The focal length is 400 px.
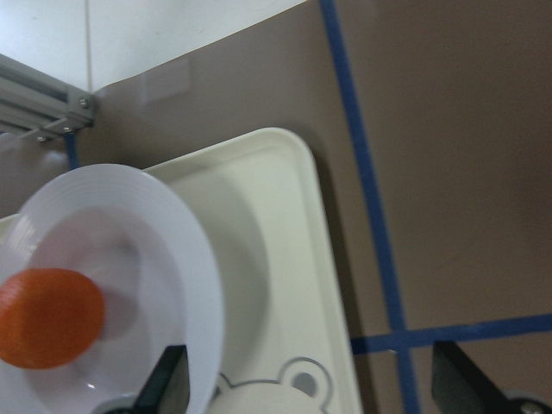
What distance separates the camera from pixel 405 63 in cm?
25.0

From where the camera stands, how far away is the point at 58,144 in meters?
0.36

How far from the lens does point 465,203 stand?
23.1 centimetres

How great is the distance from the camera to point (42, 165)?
365 mm

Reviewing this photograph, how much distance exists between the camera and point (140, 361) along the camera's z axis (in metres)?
0.30

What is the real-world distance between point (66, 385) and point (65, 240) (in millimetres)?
120

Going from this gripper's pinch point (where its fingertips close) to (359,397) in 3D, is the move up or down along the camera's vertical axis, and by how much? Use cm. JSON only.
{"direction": "down", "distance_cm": 5.8}

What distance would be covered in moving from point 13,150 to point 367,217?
34.1cm

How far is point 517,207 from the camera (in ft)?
0.72

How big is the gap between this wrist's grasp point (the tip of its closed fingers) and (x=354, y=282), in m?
0.10

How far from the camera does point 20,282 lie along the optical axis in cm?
26.9

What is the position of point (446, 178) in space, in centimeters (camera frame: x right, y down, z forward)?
(9.9, -1.7, 23.6)

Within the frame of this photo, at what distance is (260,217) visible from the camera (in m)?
0.28

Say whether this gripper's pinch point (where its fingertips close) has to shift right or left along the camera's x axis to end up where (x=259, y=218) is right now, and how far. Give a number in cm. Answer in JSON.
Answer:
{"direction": "left", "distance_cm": 2.5}

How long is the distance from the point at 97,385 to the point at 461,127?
322 mm

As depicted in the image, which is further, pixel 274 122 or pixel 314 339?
pixel 274 122

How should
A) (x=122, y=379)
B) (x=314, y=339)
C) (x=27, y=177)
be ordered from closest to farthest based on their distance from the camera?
(x=314, y=339) < (x=122, y=379) < (x=27, y=177)

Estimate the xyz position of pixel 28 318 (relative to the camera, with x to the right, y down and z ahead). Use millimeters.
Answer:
(-164, 74, 263)

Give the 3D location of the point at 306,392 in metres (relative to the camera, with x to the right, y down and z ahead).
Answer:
(0.018, 0.117, 0.254)

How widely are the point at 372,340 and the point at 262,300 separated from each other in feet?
0.25

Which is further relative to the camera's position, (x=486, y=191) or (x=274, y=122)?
(x=274, y=122)

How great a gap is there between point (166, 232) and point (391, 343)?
0.528 ft

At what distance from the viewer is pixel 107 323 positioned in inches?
12.46

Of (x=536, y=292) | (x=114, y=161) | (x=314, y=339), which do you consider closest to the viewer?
(x=536, y=292)

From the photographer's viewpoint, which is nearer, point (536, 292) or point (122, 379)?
point (536, 292)

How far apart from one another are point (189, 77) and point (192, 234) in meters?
0.13

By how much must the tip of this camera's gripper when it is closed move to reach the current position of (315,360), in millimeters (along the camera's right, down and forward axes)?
(12, 40, 93)
